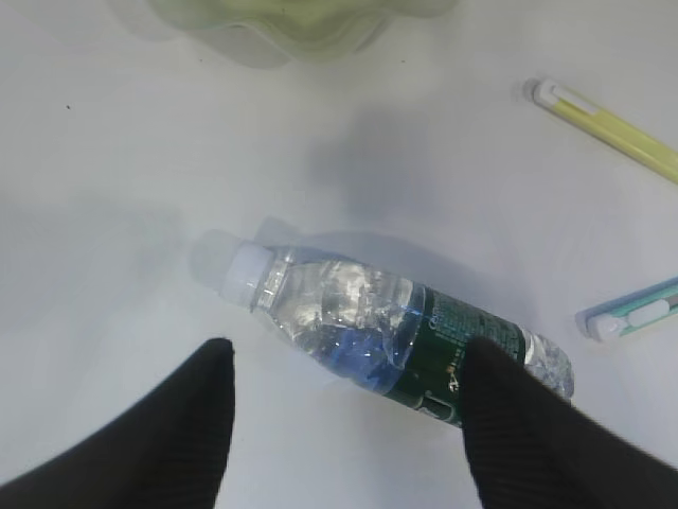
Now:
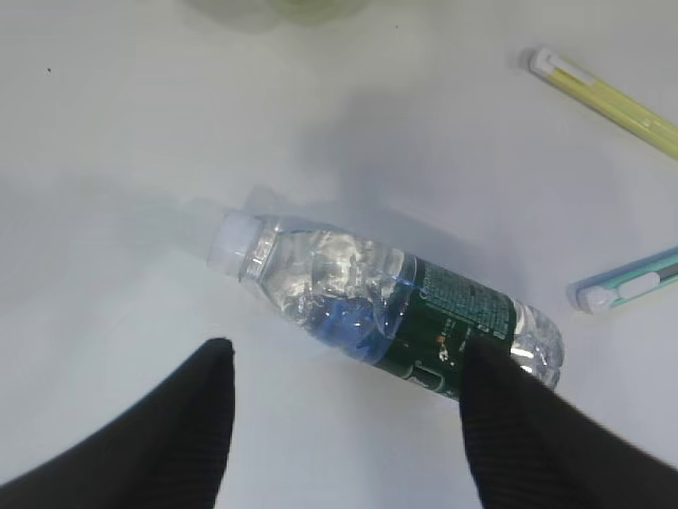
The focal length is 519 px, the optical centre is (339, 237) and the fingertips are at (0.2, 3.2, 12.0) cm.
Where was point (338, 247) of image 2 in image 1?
[348, 278]
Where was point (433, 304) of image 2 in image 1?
[443, 334]
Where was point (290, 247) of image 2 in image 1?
[301, 277]
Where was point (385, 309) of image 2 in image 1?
[394, 339]
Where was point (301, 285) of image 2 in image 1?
[311, 315]
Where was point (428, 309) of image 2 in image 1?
[437, 339]
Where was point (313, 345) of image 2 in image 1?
[323, 375]
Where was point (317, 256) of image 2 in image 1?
[327, 286]
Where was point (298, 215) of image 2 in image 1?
[308, 246]
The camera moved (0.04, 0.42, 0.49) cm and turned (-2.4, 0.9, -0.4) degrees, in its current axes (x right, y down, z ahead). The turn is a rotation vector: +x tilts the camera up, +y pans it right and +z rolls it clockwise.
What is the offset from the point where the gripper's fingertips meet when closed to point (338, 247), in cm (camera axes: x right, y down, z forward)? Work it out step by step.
In image 1: (348, 278)
Lens distortion: small
With the camera's turn undone = (348, 278) rotated by (2.4, -0.9, 0.4) degrees = (340, 256)
Shift in y = 256 − 247 = 9 px, too small to triangulate
Estimated depth ≈ 25.4 cm
Right of the camera = (x − centre x) × depth ÷ focal length = (338 − 339) × 25.4 ÷ 519 = 0.0 cm
Down from the camera = (y − centre y) × depth ÷ focal length = (247 − 237) × 25.4 ÷ 519 = 0.5 cm
Offset = (right, down, depth) − fingertips = (0.0, 0.5, 25.4) − (0.2, 3.2, 12.0) = (-0.2, -2.7, 13.4) cm
If I closed now, would that point be between the fingertips? no
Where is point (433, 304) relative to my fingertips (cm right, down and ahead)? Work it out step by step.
In image 1: (443, 334)
Lens distortion: small
With the camera's turn undone = (443, 334) rotated by (2.4, -0.9, 0.4) degrees = (433, 312)
Shift in y = 312 − 304 = 8 px, too small to triangulate
Estimated depth ≈ 24.4 cm
Right of the camera = (x − centre x) × depth ÷ focal length = (433 − 339) × 24.4 ÷ 519 = 4.4 cm
Down from the camera = (y − centre y) × depth ÷ focal length = (304 − 237) × 24.4 ÷ 519 = 3.1 cm
Offset = (right, down, depth) − fingertips = (4.4, 3.1, 24.4) − (0.2, 3.2, 12.0) = (4.2, -0.1, 12.4) cm
If I closed now, would that point be between the fingertips? no
